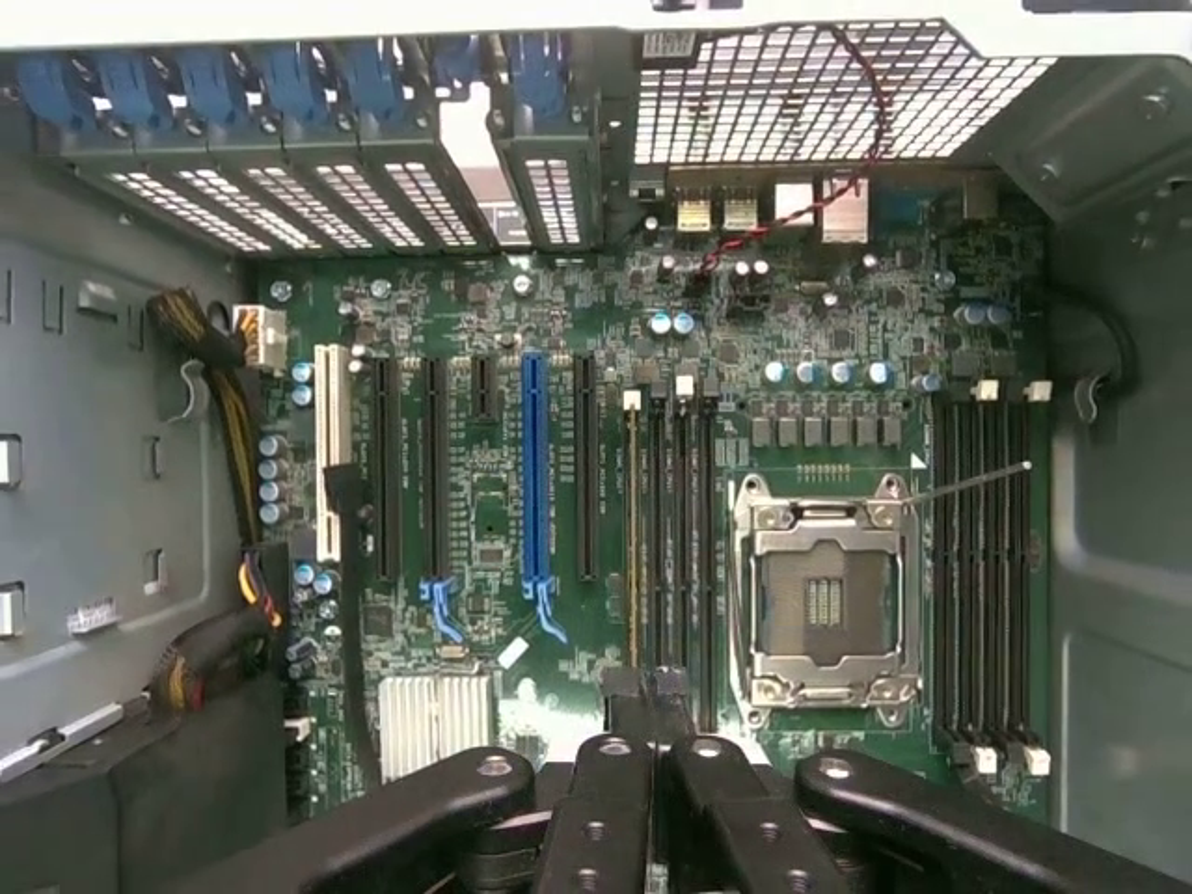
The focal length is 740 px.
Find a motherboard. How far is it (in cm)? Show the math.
Pixel: (639, 457)
Endpoints: (263, 500), (1045, 500)
Span in pixels = 1045 - 263 = 782 px
Real span ≈ 31.5 cm
Distance = focal length · real span / span in pixels = 740 · 31.5 / 782 = 29.8 cm
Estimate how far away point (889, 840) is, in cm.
9.3
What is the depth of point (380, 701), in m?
0.294
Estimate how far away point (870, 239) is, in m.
0.294
